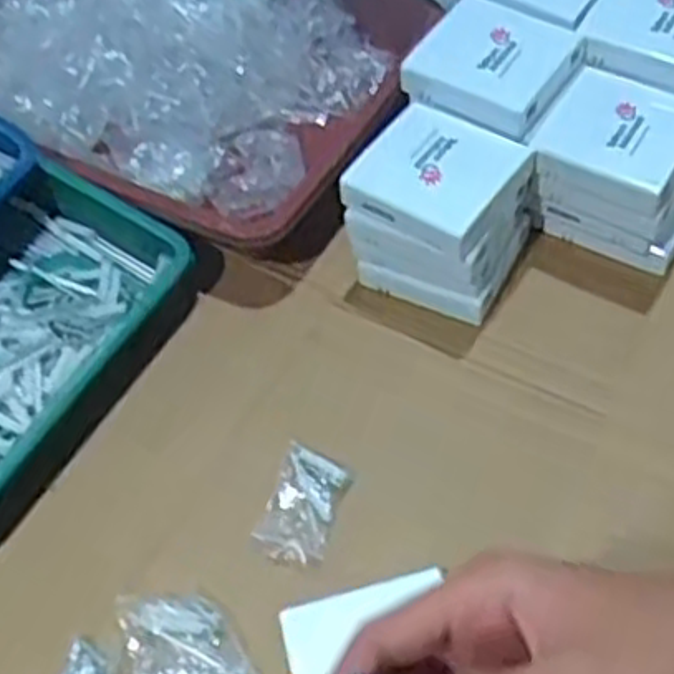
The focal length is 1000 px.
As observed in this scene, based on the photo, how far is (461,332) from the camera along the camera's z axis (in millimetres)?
611

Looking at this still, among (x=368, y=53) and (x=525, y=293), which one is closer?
(x=525, y=293)

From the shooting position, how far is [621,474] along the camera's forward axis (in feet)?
1.822

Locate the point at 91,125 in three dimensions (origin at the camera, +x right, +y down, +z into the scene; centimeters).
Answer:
(-16.0, -13.9, 66.5)

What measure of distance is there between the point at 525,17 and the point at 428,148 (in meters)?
0.113

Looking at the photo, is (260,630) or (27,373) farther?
(27,373)

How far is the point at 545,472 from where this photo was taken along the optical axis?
1.823 ft

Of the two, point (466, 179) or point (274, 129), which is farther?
point (274, 129)

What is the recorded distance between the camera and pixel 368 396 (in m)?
0.580

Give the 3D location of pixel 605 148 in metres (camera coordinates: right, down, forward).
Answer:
(0.158, -0.111, 0.577)

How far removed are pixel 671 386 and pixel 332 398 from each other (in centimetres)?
20.2

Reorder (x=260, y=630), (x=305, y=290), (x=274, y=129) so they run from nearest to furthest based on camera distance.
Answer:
(x=260, y=630) < (x=305, y=290) < (x=274, y=129)

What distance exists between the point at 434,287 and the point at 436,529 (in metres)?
0.151

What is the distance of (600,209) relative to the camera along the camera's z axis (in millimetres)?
604

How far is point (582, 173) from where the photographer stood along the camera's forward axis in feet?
1.907

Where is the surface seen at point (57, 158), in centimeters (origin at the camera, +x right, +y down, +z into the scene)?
(-17.6, -11.3, 64.2)

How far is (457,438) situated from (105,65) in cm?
34.0

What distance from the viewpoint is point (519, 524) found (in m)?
0.543

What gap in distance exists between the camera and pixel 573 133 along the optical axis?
0.578m

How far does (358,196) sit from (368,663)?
309mm

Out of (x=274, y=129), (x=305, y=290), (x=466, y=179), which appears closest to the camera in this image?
(x=466, y=179)

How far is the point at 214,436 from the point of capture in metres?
0.572

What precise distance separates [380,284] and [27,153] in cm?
23.1
